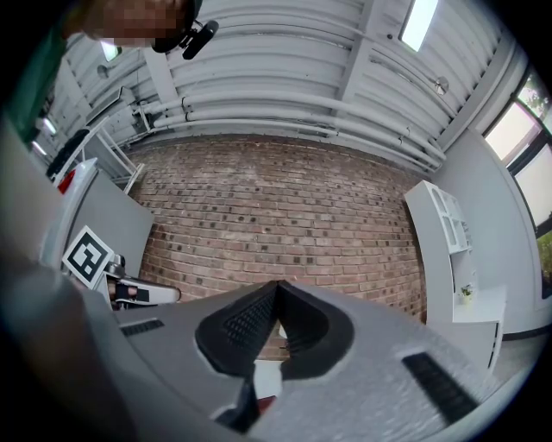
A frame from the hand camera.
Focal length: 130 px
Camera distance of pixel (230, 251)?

73.0 centimetres

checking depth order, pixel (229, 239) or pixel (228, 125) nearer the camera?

pixel (229, 239)

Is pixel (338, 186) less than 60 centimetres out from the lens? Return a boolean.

false

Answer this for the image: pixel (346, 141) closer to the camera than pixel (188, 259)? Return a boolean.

false

